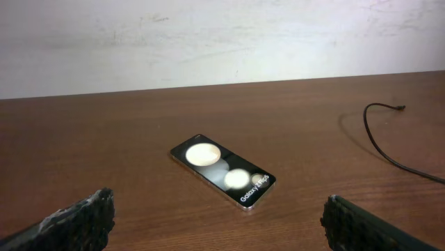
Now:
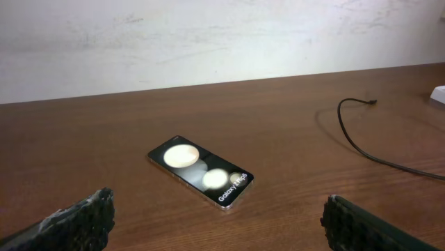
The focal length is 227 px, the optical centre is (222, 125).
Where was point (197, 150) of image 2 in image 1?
[218, 149]
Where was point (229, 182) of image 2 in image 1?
[250, 183]
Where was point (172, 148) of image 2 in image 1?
[193, 147]
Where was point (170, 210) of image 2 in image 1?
[192, 208]
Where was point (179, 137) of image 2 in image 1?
[201, 136]
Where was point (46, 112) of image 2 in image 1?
[73, 106]
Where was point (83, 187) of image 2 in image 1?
[108, 180]
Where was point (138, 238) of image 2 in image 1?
[160, 232]
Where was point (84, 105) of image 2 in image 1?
[109, 101]
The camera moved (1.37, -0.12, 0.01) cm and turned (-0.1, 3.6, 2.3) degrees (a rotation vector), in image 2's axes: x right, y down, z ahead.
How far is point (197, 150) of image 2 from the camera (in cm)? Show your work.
Match in image 1: (218, 149)
Lens distortion: small
Without the rotation = (218, 149) rotated by (0.1, -3.6, -2.3) degrees = (205, 149)
Parallax in x = 205 − 197 = 8 px, too small to triangulate
Depth ≈ 37.5 cm
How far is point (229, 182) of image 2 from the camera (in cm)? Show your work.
Match in image 1: (250, 183)
Lens distortion: small
Without the rotation = (250, 183) rotated by (0.1, -3.6, -2.3) degrees = (238, 181)
Parallax in x = 238 − 229 = 9 px, too small to triangulate
Depth ≈ 31.8 cm
